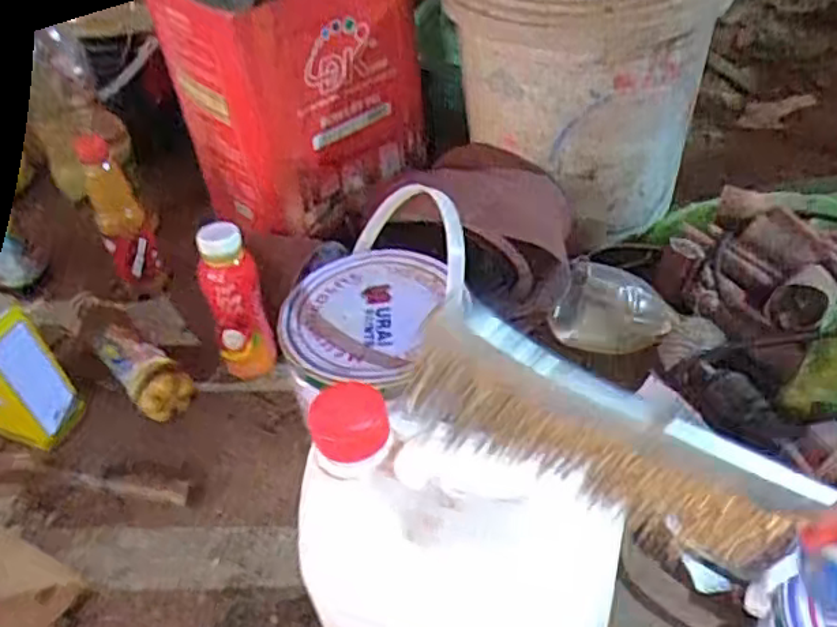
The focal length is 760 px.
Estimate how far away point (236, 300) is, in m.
0.778
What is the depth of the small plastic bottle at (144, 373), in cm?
83.1
